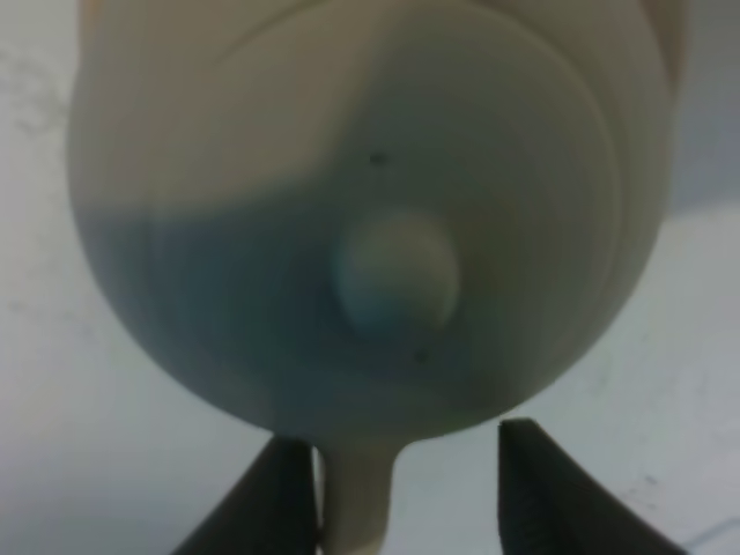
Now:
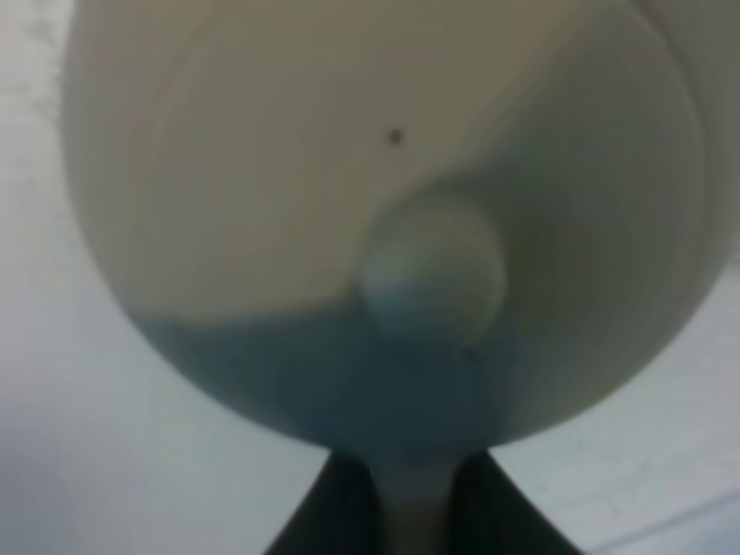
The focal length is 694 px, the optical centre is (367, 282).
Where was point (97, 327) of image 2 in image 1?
[185, 391]
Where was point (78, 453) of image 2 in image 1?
[204, 506]
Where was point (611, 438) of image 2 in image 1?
[689, 373]
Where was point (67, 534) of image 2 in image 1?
out of view
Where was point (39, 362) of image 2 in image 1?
[148, 433]
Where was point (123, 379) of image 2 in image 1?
[220, 431]
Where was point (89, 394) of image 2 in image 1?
[197, 451]
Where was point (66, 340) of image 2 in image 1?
[163, 409]
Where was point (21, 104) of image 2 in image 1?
[66, 221]
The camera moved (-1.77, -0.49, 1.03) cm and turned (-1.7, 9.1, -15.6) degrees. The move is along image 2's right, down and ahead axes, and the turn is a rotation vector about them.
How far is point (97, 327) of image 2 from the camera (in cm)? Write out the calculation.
Match in image 1: (185, 391)
Lens distortion: small
With the camera's turn undone = (185, 391) rotated by (1.7, -9.1, 15.6) degrees = (41, 305)
Shift in x = 41 − 97 = -56 px
Pixels from centre = 41 − 367 = -326 px
Depth = (focal length × move right − pixels from centre × move ahead) / shift = (694 × (-1.77) − (-326) × 1.03) / (-56) = (-1228.38 − (-335.78)) / (-56) = -892.6 / (-56) = 15.9 cm
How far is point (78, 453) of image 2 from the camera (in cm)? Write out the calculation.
Match in image 1: (204, 506)
Lens distortion: small
With the camera's turn undone = (204, 506) rotated by (1.7, -9.1, 15.6) degrees = (30, 426)
Shift in x = 30 − 78 = -48 px
Pixels from centre = 30 − 367 = -337 px
Depth = (focal length × move right − pixels from centre × move ahead) / shift = (694 × (-1.77) − (-337) × 1.03) / (-48) = (-1228.38 − (-347.11)) / (-48) = -881.27 / (-48) = 18.4 cm
